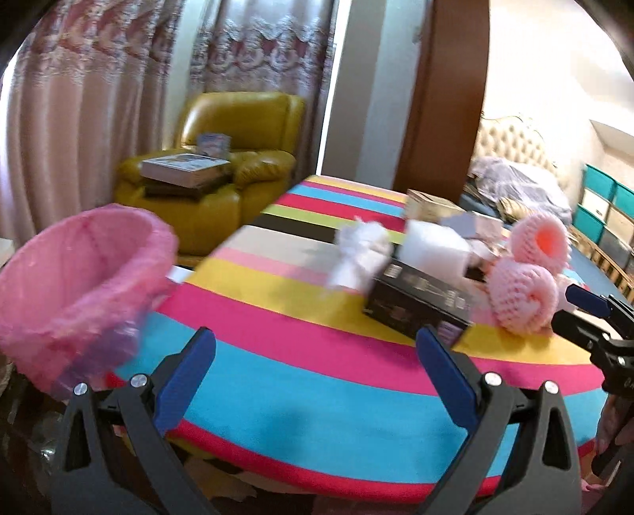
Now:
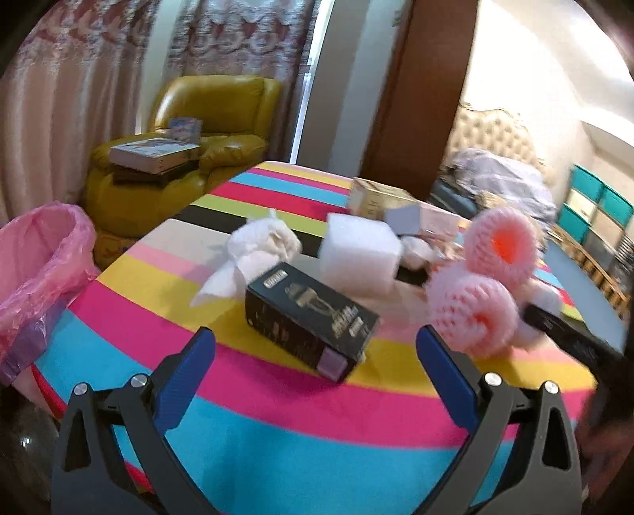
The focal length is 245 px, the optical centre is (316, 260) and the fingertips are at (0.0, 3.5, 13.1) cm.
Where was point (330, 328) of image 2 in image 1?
[445, 305]
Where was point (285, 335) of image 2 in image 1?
[408, 315]
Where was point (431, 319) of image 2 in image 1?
[495, 302]
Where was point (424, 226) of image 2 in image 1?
[478, 230]
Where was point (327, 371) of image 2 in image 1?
[439, 342]
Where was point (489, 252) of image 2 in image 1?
[535, 246]
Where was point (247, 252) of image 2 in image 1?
[363, 250]
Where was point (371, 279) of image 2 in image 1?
[447, 273]
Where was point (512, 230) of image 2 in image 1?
[550, 228]
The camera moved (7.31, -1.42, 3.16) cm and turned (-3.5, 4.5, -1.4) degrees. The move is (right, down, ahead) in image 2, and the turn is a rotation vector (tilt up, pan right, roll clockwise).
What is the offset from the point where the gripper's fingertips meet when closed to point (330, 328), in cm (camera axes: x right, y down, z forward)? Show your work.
Match in image 1: (445, 305)
Lens distortion: too large to triangulate
Depth ≈ 13.6 cm
Right of the camera = (x - centre x) * depth / focal length = (330 - 316) * 13.6 / 245 = 0.8 cm
Down from the camera = (y - centre y) * depth / focal length = (328 - 260) * 13.6 / 245 = 3.8 cm
Offset = (right, down, depth) - fingertips = (0.8, 3.8, 13.6) - (0.0, 3.5, 13.1) = (0.8, 0.3, 0.5) cm
Would closing now pinch that exact spot? yes
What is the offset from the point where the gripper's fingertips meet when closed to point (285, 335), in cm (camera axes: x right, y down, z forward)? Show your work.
Match in image 1: (408, 315)
Lens distortion: too large to triangulate
Depth ≈ 14.8 cm
Right of the camera ≈ -1.9 cm
Down from the camera ≈ 4.7 cm
Offset = (right, down, depth) - fingertips = (-1.9, 4.7, 14.8) - (0.0, 3.5, 13.1) = (-1.9, 1.2, 1.7) cm
Would closing now pinch that exact spot? maybe
